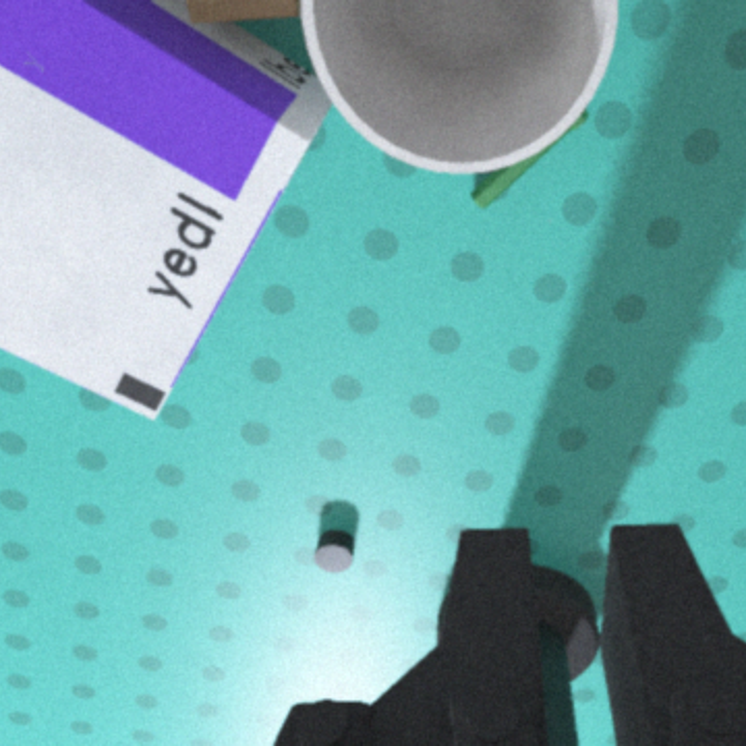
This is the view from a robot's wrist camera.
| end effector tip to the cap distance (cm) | 31.5 |
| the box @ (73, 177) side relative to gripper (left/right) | left |
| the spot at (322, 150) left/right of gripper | left |
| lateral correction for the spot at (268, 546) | left |
